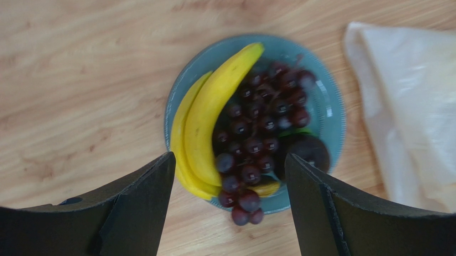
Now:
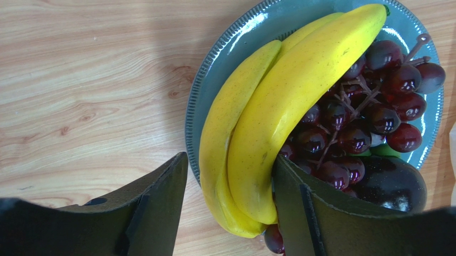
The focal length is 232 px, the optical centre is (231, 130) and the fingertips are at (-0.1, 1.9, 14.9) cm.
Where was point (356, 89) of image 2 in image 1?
[266, 92]
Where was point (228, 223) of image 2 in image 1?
[187, 184]
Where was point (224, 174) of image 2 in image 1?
[182, 150]
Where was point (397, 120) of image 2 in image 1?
[287, 106]
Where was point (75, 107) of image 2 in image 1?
[98, 131]
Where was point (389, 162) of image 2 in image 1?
[300, 136]
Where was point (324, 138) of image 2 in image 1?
[247, 124]
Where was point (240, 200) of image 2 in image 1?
[193, 166]
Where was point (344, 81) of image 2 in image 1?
[254, 88]
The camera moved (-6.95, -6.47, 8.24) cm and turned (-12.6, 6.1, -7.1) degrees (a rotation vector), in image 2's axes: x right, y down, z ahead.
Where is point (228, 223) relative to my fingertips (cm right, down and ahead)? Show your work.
Match in image 1: (187, 184)
Lens distortion: small
Without the rotation = (187, 184) rotated by (12.6, -6.1, 7.1) degrees = (159, 125)
Shift in y = 125 - 223 = -98 px
Pixels from centre = 125 - 130 = -5 px
Depth = (focal length * move down - pixels from centre * move ahead) / shift = (232 * (-6.47) - (-5) * 8.24) / (-98) = (-1501.04 - (-41.2)) / (-98) = -1459.84 / (-98) = 14.9 cm
Right of the camera = (x - centre x) * depth / focal length = (228 - 231) * 14.9 / 232 = -0.2 cm
Down from the camera = (y - centre y) * depth / focal length = (223 - 130) * 14.9 / 232 = 6.0 cm
From the fingertips = (right, down, depth) - fingertips = (-0.2, 6.0, 14.9) - (-0.1, 1.9, 14.9) = (-0.1, 4.1, 0.0) cm
Between the fingers? no
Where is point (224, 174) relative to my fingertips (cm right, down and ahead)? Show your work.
Match in image 1: (182, 150)
Lens distortion: small
Without the rotation = (182, 150) rotated by (12.6, -6.1, 7.1) degrees = (156, 91)
Shift in y = 91 - 174 = -83 px
Pixels from centre = 91 - 130 = -39 px
Depth = (focal length * move down - pixels from centre * move ahead) / shift = (232 * (-6.47) - (-39) * 8.24) / (-83) = (-1501.04 - (-321.36)) / (-83) = -1179.68 / (-83) = 14.2 cm
Right of the camera = (x - centre x) * depth / focal length = (224 - 231) * 14.2 / 232 = -0.4 cm
Down from the camera = (y - centre y) * depth / focal length = (174 - 130) * 14.2 / 232 = 2.7 cm
From the fingertips = (right, down, depth) - fingertips = (-0.4, 2.7, 14.2) - (-0.1, 1.9, 14.9) = (-0.3, 0.8, -0.7) cm
Between the fingers? yes
